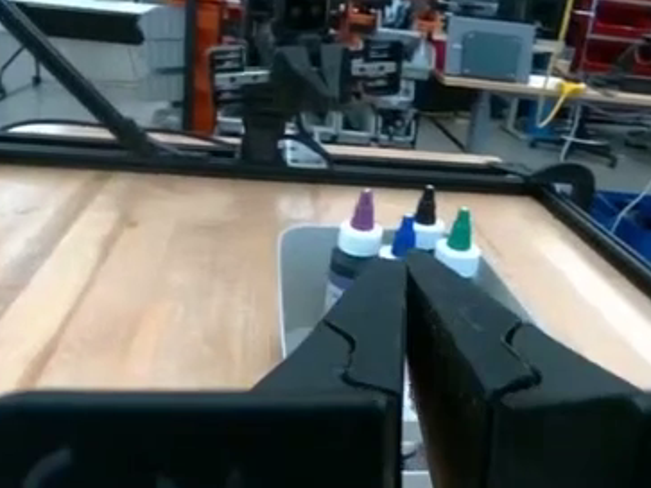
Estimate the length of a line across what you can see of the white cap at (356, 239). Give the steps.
Actual size ≈ 2.7 cm
Edge pixels: (338, 237), (380, 242)
Apparent size = √((380 − 338)² + (242 − 237)²) = 42 px
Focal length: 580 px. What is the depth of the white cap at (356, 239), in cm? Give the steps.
Depth = focal length × actual size ÷ apparent size = 580 × 2.7 ÷ 42 = 37.3 cm
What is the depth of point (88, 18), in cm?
337.0
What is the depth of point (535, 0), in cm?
403.7
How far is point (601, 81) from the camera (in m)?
2.58
